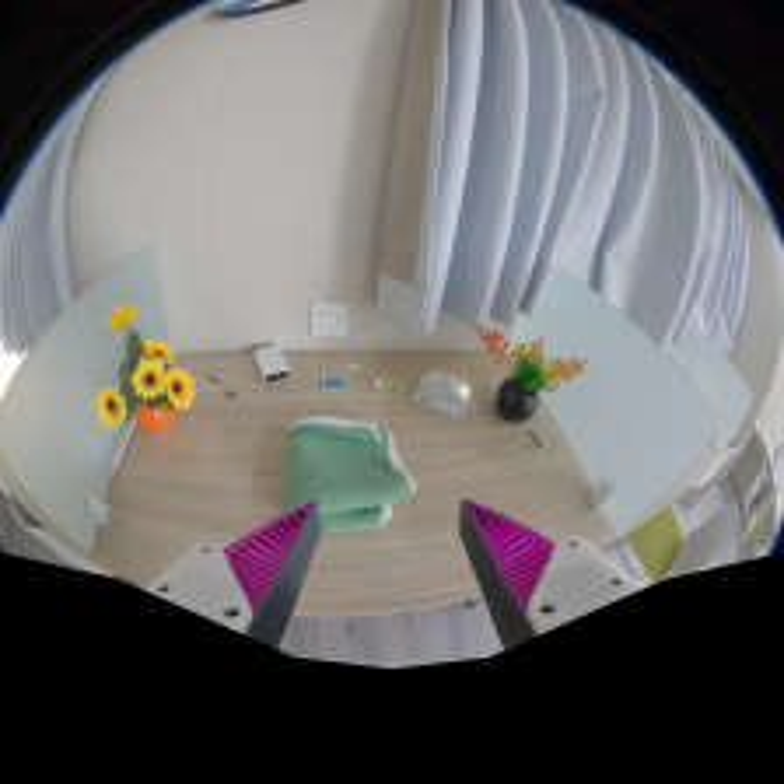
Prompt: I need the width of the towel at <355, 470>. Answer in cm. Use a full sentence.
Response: The true width of the towel at <355, 470> is 18.3 cm.

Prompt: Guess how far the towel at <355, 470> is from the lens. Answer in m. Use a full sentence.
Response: The estimated depth of the towel at <355, 470> from the camera is 0.453 m.

